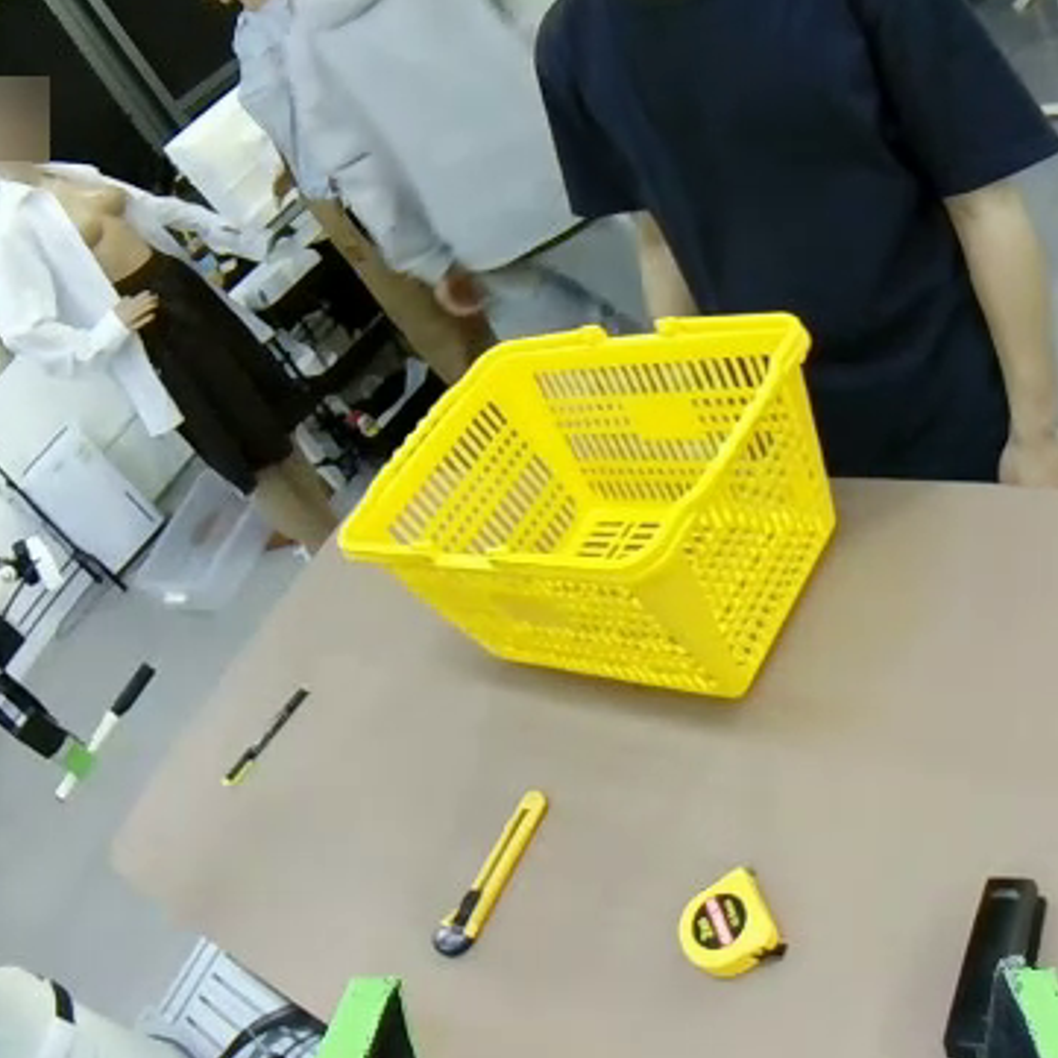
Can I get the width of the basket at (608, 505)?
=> 39.6 cm
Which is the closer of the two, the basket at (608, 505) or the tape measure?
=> The tape measure
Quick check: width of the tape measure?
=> 5.8 cm
